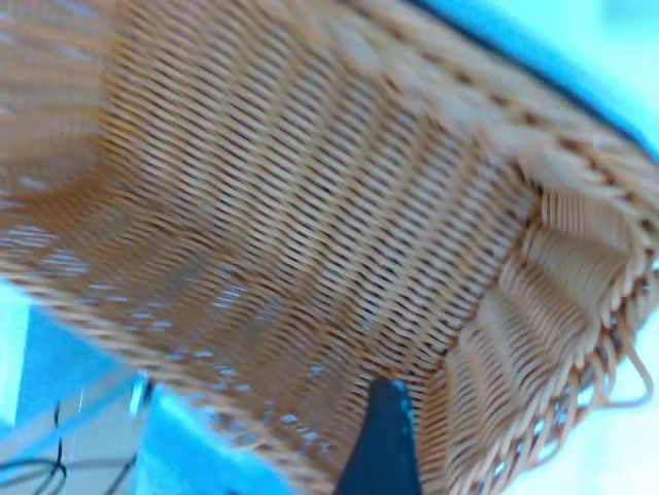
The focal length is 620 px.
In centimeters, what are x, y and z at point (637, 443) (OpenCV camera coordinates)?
(18.3, 11.1, 36.8)

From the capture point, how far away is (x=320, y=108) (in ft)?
1.117

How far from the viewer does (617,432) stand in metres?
0.371

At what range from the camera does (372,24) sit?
0.773ft

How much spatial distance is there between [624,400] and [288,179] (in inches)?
9.07

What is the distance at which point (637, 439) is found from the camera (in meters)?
0.368

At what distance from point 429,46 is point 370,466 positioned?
0.564ft

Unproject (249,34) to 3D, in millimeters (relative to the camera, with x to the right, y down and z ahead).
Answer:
(-40, -119, 343)

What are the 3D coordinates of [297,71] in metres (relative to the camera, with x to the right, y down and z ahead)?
(-0.014, -0.098, 0.339)

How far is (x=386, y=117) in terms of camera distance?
0.329m

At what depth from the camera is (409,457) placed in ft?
0.323

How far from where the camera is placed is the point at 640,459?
14.59 inches

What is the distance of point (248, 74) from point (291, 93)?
0.091 ft

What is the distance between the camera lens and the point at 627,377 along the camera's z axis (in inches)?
14.15

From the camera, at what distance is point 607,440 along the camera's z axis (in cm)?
37.5
